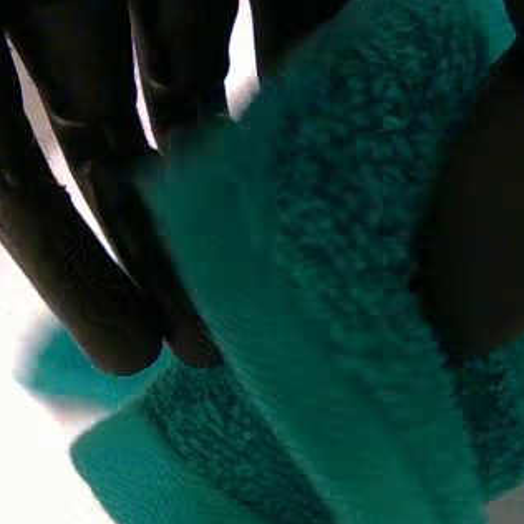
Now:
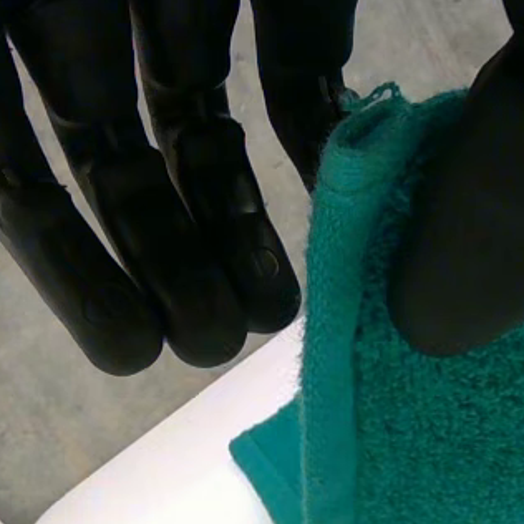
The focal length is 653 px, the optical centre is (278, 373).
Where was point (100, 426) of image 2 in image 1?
out of view
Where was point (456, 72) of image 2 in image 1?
out of view
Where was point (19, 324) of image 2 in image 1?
out of view
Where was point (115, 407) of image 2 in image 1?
out of view
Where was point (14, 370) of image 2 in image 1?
out of view
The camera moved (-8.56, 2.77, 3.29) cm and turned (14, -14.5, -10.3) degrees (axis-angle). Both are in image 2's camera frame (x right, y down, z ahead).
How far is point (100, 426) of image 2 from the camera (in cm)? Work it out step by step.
Same point in image 1: out of view, so can't triangulate
Estimated depth ≈ 59.9 cm
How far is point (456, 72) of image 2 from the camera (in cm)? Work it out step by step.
Same point in image 1: out of view, so can't triangulate
Estimated depth ≈ 58.4 cm
